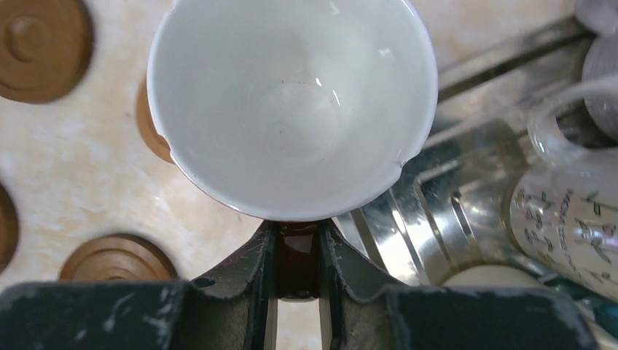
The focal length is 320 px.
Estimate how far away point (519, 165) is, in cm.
23.4
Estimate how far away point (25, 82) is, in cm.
26.5
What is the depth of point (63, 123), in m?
0.273
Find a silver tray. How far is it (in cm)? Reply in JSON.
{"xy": [430, 231], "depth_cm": 24.3}
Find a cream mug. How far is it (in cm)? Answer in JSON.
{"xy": [562, 208], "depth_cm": 17.3}
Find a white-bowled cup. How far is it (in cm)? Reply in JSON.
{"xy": [292, 82], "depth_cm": 18.4}
